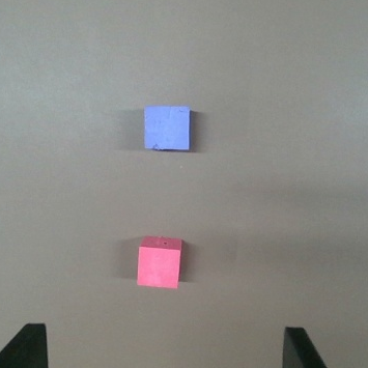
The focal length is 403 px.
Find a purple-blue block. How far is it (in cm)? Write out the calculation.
Position in the image: (168, 131)
Opposite edges: (143, 129), (191, 129)
Apparent span = 191 - 143 = 48 px
Physical span ≈ 6.5 cm
Depth = focal length * physical span / apparent span = 403 * 6.5 / 48 = 54.6 cm
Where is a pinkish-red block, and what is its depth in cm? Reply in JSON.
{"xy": [160, 260], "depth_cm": 58.1}
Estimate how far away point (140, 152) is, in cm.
61.4
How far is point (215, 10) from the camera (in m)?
0.58
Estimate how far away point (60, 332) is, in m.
0.66
